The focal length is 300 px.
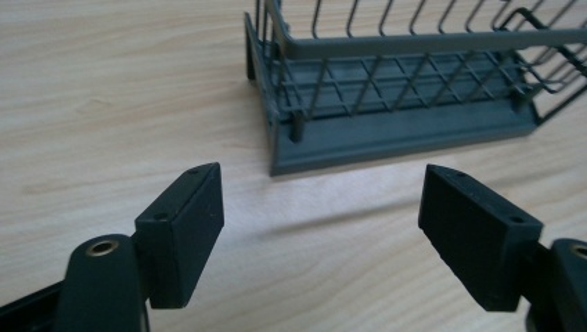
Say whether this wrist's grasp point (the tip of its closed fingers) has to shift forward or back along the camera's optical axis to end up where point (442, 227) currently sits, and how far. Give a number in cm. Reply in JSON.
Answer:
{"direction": "back", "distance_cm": 2.2}

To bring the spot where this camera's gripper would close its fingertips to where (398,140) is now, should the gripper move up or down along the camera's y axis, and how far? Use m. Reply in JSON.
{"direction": "up", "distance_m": 0.026}

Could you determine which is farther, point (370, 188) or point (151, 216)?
point (370, 188)

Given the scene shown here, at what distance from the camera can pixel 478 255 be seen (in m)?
0.076

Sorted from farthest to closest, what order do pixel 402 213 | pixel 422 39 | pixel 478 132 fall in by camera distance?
pixel 478 132
pixel 402 213
pixel 422 39

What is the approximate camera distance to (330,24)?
0.302 metres

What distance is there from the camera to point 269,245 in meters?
0.180

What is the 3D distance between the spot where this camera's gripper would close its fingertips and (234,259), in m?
0.087

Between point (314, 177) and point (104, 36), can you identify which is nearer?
point (314, 177)

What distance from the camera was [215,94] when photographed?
23.4 cm

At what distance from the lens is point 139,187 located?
0.186 meters

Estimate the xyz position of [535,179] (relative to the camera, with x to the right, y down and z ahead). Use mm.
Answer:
(195, 10, 240)

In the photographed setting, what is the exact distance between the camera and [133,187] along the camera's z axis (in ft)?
0.609

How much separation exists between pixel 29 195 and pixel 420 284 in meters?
0.238

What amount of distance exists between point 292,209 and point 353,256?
0.048 meters

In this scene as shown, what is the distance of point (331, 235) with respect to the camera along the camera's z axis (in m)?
0.189

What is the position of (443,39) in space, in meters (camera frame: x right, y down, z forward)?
(0.082, -0.070, 0.163)

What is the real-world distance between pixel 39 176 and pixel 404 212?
0.233 meters

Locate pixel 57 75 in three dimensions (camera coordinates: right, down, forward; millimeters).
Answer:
(-176, -68, 222)

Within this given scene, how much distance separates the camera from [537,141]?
262 millimetres

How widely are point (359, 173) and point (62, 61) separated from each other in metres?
0.241

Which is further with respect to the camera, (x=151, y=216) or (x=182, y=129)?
(x=182, y=129)

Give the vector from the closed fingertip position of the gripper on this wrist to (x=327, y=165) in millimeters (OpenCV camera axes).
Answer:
(14, -8, 98)

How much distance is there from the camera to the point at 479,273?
76mm

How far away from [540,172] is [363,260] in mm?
179

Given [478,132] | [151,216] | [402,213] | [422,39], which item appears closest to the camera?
[151,216]

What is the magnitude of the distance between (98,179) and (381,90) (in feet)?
0.665
